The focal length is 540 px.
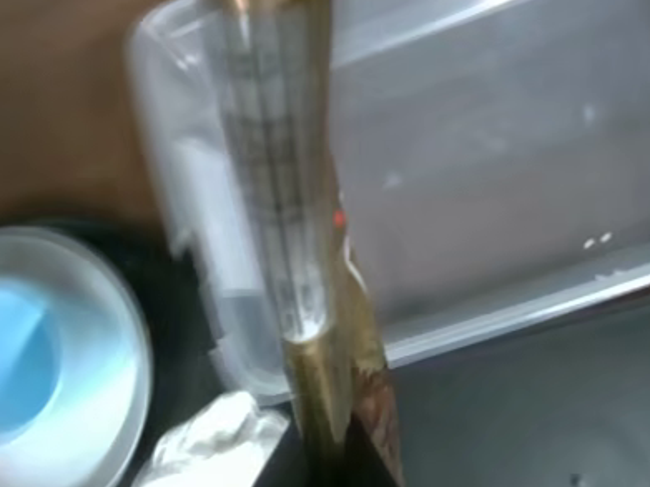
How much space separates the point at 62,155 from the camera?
366 millimetres

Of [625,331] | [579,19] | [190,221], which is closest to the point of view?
[190,221]

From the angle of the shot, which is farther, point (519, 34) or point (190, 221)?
point (519, 34)

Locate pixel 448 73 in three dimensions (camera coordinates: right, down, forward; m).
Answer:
(0.075, -0.104, 0.328)

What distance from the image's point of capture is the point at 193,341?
1.092 feet

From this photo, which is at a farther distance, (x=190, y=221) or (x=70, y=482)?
(x=70, y=482)

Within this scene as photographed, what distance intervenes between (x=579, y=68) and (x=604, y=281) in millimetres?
165

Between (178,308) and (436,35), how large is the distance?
0.762 ft

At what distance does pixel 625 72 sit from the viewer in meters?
0.31

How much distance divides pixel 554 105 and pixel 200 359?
262 mm

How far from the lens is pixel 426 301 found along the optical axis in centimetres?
31.4

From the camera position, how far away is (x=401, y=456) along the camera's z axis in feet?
1.01

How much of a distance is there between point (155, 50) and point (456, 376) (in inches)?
9.22

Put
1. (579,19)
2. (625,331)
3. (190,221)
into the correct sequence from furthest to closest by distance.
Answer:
1. (579,19)
2. (625,331)
3. (190,221)

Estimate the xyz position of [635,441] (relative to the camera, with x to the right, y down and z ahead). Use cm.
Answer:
(16.9, 10.7, 29.1)

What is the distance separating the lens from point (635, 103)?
31.1cm

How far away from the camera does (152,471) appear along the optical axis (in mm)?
300

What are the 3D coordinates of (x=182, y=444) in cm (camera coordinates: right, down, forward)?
(-7.9, 11.1, 29.7)

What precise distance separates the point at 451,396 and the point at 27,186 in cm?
30.9

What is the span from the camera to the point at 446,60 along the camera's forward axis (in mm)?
329

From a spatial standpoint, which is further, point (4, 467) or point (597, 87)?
point (4, 467)

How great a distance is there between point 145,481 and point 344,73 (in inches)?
10.50

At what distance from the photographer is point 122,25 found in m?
0.37
